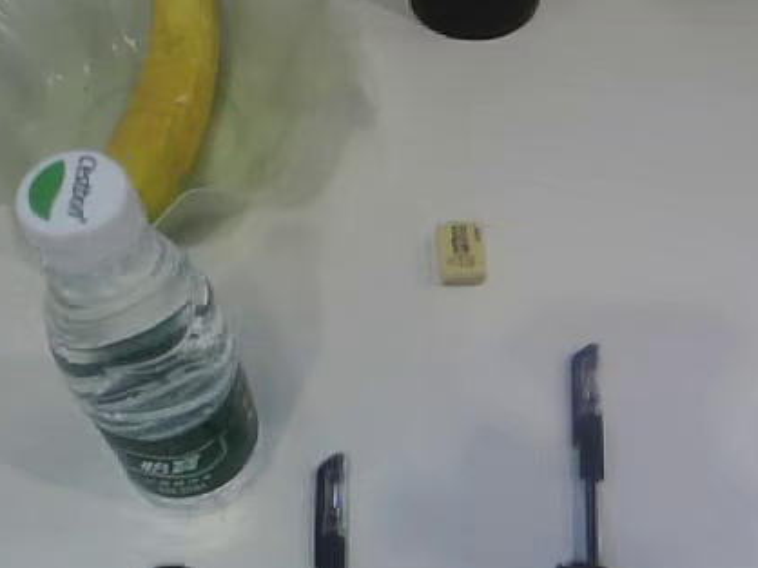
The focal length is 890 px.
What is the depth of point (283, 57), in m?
0.500
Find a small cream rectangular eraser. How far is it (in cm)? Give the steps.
Location: (459, 251)
Edge pixels: (437, 254), (486, 254)
Span in the image = 486 − 437 = 49 px
Physical span ≈ 2.4 cm
Distance = focal length × physical span / span in the image = 890 × 2.4 / 49 = 43.6 cm
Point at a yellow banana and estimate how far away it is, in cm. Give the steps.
Location: (169, 86)
Edge pixels: (135, 89), (213, 111)
Span in the image = √((213 − 135)² + (111 − 89)²) = 81 px
Physical span ≈ 4.2 cm
Distance = focal length × physical span / span in the image = 890 × 4.2 / 81 = 46.1 cm
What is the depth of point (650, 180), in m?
0.476
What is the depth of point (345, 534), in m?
0.380
